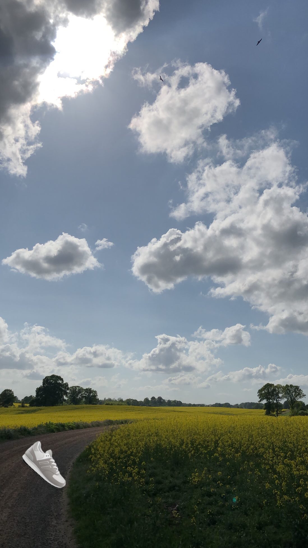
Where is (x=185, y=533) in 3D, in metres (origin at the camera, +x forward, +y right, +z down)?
(10.87, 1.13, 9.24)

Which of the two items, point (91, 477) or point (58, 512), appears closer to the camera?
point (58, 512)

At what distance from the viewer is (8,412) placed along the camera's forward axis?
75704 mm

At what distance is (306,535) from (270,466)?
5495 mm

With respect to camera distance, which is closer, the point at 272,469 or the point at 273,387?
the point at 272,469

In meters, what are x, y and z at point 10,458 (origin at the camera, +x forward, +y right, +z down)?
(20.02, -9.31, 12.14)

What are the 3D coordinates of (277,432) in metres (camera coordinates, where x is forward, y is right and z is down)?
(22.83, 9.11, 11.85)

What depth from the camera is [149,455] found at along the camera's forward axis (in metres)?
18.6

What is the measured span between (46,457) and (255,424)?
17917 mm

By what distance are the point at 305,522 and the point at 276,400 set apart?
230 feet

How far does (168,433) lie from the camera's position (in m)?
23.5

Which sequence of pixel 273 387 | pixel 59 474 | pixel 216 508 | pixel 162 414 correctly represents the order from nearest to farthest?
pixel 216 508
pixel 59 474
pixel 162 414
pixel 273 387

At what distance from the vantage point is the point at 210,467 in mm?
15754

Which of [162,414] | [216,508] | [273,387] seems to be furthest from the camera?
[273,387]

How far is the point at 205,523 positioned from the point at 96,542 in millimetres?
3952

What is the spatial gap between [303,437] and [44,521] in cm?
1715

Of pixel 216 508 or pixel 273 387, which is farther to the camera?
pixel 273 387

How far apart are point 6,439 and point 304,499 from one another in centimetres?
2571

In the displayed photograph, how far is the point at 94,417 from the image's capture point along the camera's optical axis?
53914 millimetres

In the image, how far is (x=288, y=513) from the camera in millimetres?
11205

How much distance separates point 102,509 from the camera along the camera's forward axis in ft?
42.0

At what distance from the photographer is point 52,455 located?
22.0 m

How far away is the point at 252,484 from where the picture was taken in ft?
43.9
